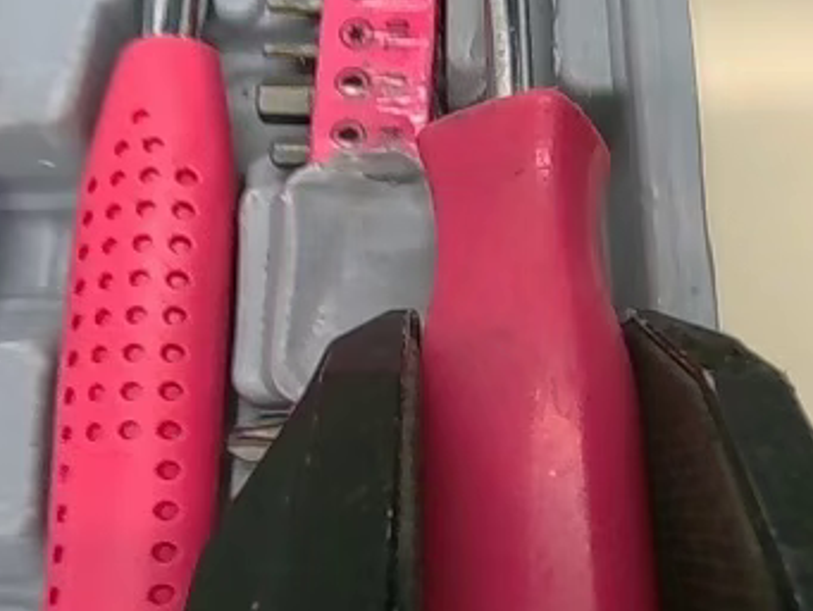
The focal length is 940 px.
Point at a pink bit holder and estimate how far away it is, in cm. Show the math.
Position in the image: (387, 34)
Edge pixels: (321, 12), (440, 24)
Apparent size = sqrt((440 - 321)^2 + (24 - 12)^2) = 120 px
True size ≈ 1.7 cm
Depth = focal length * true size / apparent size = 940 * 1.7 / 120 = 13.3 cm
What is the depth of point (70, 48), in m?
0.131
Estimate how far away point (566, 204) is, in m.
0.093
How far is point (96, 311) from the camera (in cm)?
11.7
